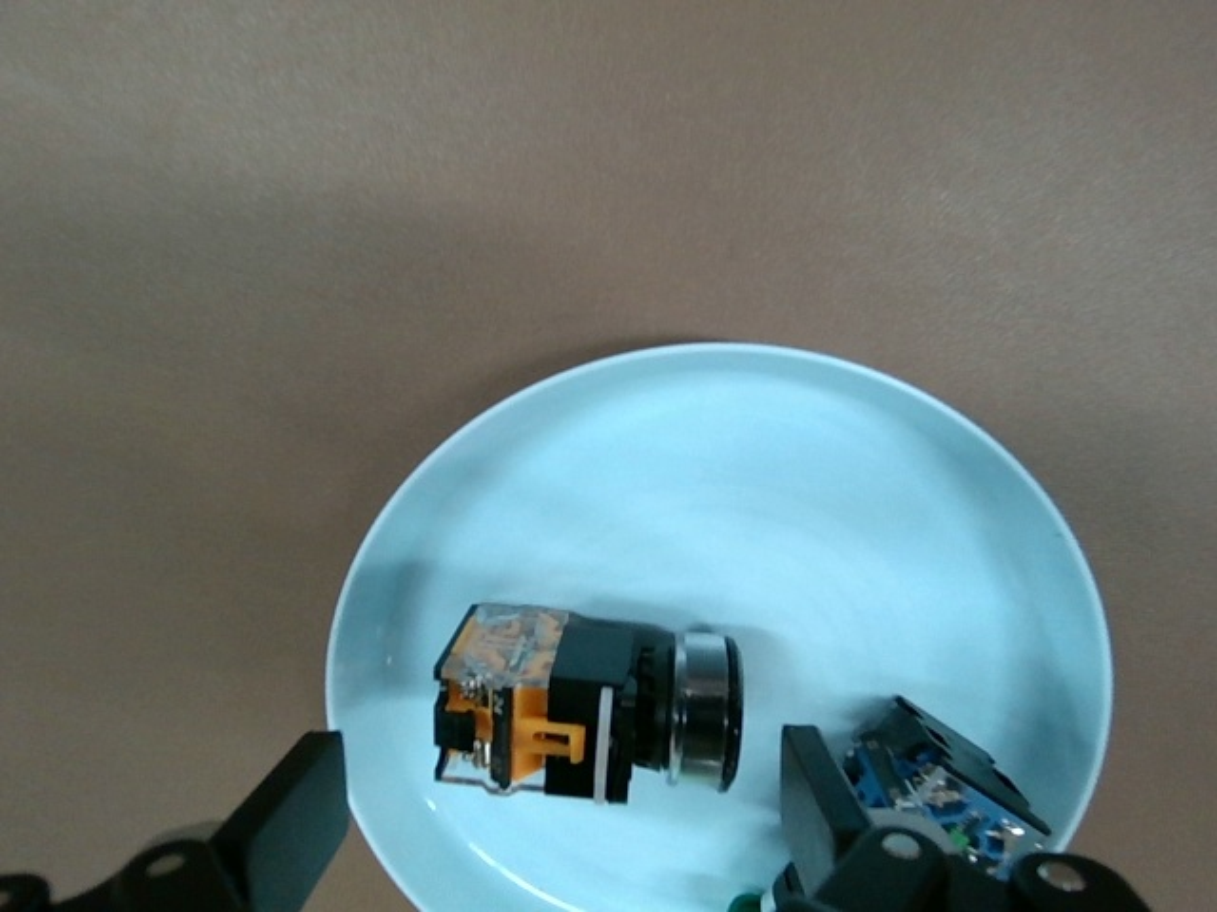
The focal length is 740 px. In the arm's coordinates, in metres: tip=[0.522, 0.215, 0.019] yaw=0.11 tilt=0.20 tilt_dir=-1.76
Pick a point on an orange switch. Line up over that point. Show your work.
Orange switch: pixel (580, 707)
Where the gripper would land: (568, 742)
Offset right in the image ≈ 0.004 m
Offset up in the image ≈ 0.013 m
Image right, in the arm's axes = (cos(yaw), sin(yaw)) = (cos(0.11), sin(0.11)) = (0.994, 0.110)
Image up, in the arm's axes = (-sin(yaw), cos(yaw)) = (-0.110, 0.994)
Move = offset right · image right + offset up · image up = 0.004 · (0.994, 0.110) + 0.013 · (-0.110, 0.994) = (0.003, 0.013) m
Goal = tip + move = (0.522, 0.215) + (0.003, 0.013) = (0.525, 0.228) m
Distance to move = √(0.003² + 0.013²) = 0.013 m
Lined up before the move (within 0.02 m)? 0.013 < 0.02, so yes
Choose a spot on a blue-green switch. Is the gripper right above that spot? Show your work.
Blue-green switch: pixel (940, 789)
Where the gripper would land: (568, 742)
Offset right in the image ≈ 0.084 m
Offset up in the image ≈ -0.013 m
Image right, in the arm's axes = (cos(yaw), sin(yaw)) = (cos(0.11), sin(0.11)) = (0.994, 0.110)
Image up, in the arm's axes = (-sin(yaw), cos(yaw)) = (-0.110, 0.994)
Move = offset right · image right + offset up · image up = 0.084 · (0.994, 0.110) + (-0.013) · (-0.110, 0.994) = (0.085, -0.004) m
Goal = tip + move = (0.522, 0.215) + (0.085, -0.004) = (0.607, 0.211) m
Distance to move = √(0.085² + (-0.004)²) = 0.085 m
Lined up (within 0.02 m)? 0.085 ≥ 0.02, so no
